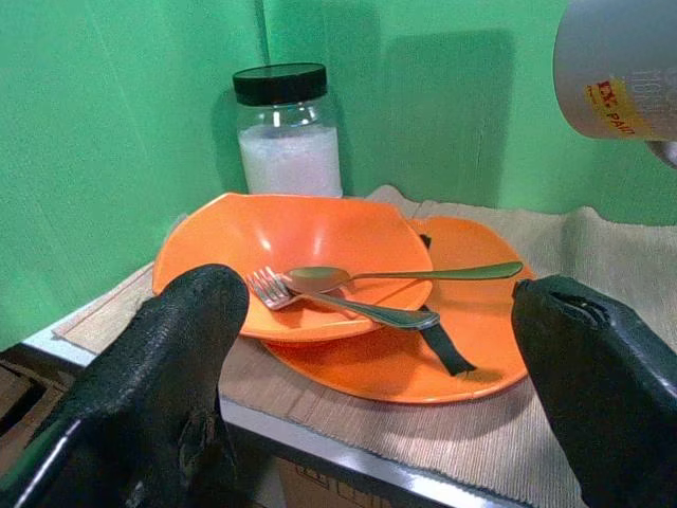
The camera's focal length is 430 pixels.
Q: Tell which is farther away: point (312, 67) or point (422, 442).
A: point (312, 67)
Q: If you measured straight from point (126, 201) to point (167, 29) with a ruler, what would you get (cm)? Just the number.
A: 16.2
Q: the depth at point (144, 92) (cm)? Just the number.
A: 38.0
